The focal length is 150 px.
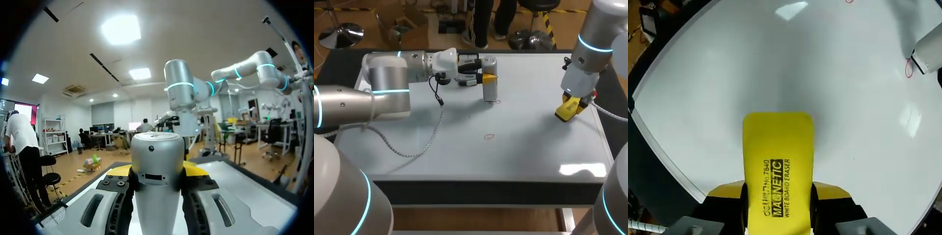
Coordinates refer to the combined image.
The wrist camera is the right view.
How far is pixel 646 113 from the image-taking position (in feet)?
0.524

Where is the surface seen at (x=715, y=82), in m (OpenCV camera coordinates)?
(-0.083, -0.042, 0.169)

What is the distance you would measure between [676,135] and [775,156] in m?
0.150

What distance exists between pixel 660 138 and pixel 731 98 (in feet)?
0.396

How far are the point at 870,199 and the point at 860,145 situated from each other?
87mm

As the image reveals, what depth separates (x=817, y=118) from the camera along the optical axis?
17.4 cm

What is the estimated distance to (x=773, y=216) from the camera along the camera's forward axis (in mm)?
88

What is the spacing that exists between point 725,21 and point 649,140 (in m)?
0.203

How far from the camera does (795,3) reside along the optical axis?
0.180 meters

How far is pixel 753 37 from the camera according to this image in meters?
0.174

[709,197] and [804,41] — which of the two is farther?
[804,41]

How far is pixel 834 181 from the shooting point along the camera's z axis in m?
0.172

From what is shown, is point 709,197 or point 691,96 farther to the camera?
point 691,96

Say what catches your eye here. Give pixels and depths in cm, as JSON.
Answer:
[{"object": "eraser", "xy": [777, 175], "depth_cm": 9.8}]

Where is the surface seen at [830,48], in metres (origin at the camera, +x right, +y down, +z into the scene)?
(0.059, -0.088, 0.180)

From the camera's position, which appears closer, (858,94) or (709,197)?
(709,197)

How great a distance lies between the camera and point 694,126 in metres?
0.165

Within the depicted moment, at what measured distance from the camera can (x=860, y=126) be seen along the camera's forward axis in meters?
0.177
